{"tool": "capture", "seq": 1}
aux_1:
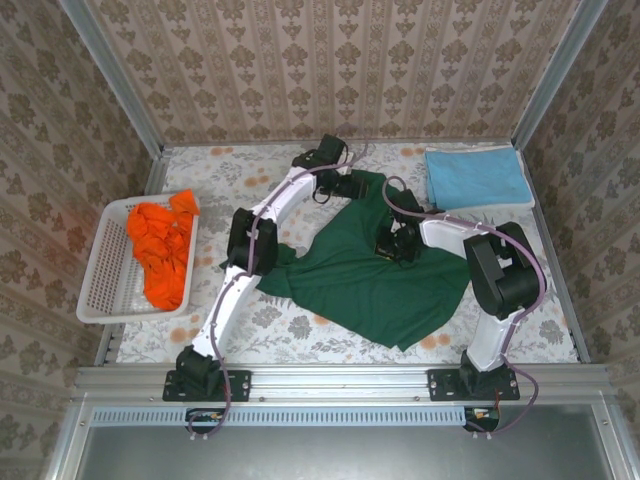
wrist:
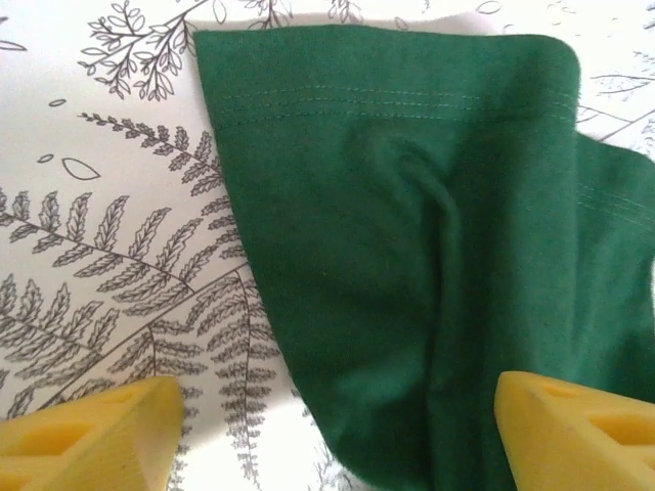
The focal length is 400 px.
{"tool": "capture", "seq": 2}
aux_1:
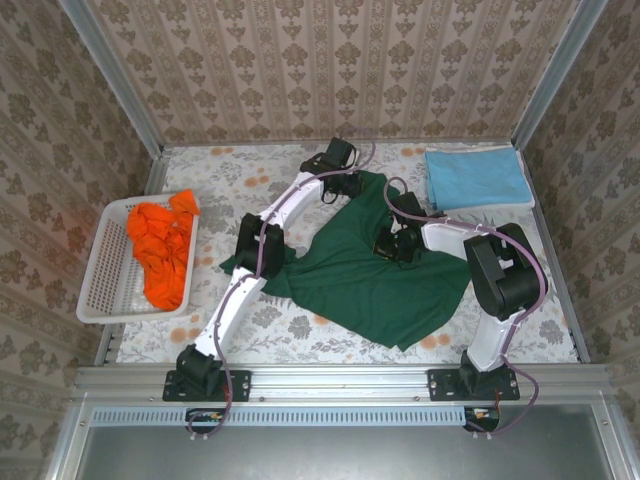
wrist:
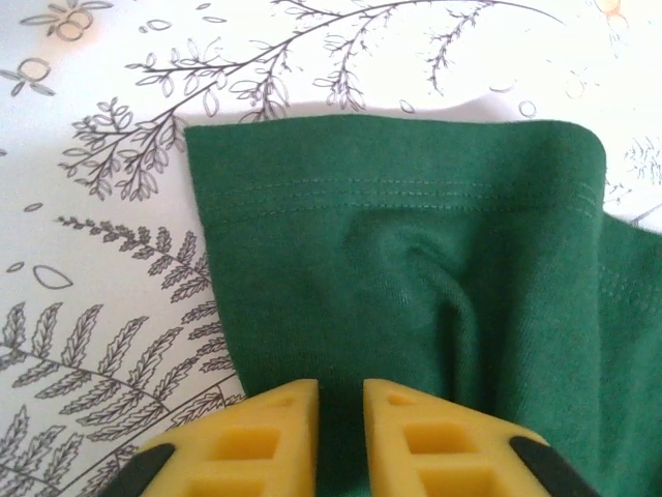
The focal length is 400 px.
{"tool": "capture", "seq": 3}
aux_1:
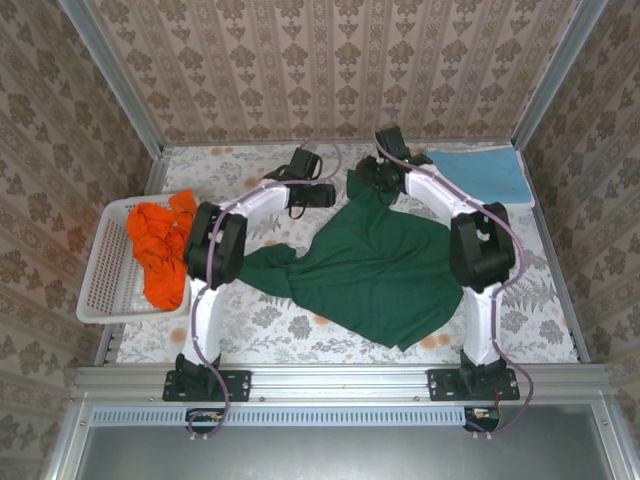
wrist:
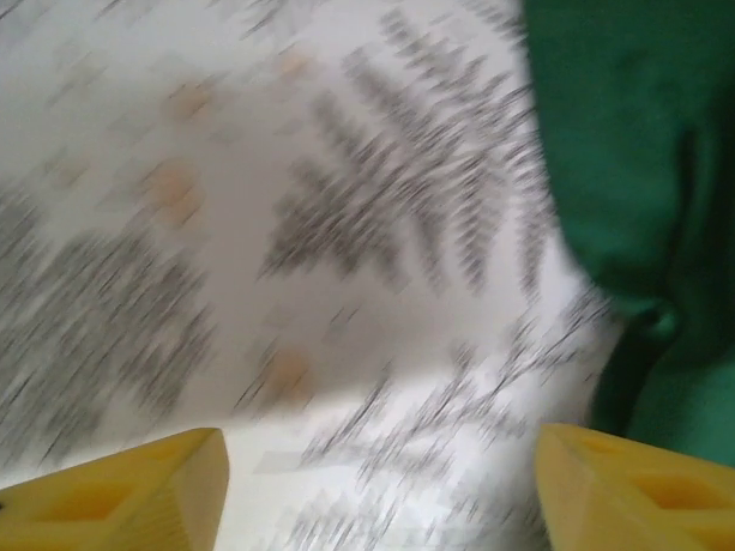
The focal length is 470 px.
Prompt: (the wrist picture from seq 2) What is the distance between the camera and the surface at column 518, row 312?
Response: Approximately 9.7 cm.

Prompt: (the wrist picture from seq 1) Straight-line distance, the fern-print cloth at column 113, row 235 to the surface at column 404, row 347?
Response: Somewhere around 8.0 cm.

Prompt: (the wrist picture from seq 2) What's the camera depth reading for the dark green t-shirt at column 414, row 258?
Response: The depth is 10.4 cm.

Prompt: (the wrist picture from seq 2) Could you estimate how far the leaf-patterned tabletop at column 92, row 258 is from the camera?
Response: It's 9.0 cm away.

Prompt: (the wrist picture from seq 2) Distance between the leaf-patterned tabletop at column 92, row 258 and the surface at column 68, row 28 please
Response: Somewhere around 5.6 cm.

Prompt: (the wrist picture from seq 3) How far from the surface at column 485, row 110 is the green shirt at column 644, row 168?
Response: Approximately 5.9 cm.

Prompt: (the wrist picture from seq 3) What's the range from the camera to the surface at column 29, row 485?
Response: That's 6.9 cm.

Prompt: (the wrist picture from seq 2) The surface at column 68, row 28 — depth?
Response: The depth is 9.6 cm.

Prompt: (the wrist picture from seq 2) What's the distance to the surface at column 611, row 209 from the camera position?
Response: It's about 13.2 cm away.

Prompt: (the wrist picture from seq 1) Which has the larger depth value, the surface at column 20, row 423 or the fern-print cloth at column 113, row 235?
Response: Probably the fern-print cloth at column 113, row 235.

